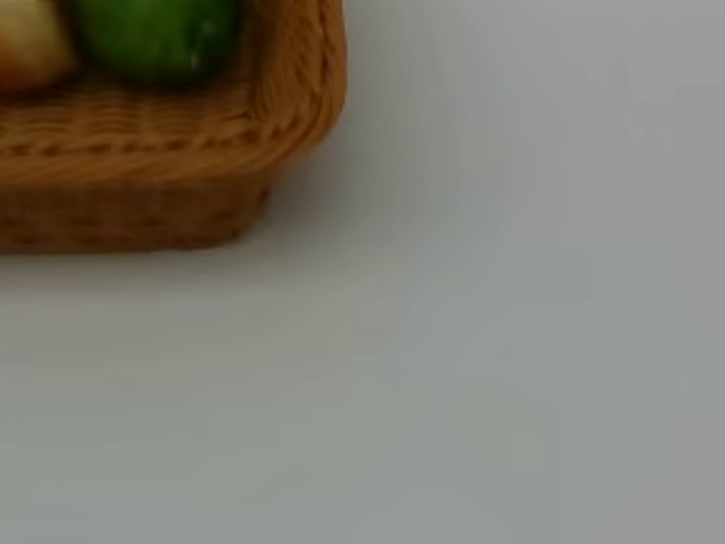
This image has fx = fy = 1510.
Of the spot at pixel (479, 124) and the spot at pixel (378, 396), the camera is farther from the spot at pixel (479, 124).
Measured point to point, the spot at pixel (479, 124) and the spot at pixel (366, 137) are 4.3 centimeters apart.
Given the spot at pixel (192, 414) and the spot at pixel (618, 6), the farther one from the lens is the spot at pixel (618, 6).
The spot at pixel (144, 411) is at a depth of 48.5 centimeters.
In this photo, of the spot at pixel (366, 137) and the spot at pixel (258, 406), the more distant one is the spot at pixel (366, 137).
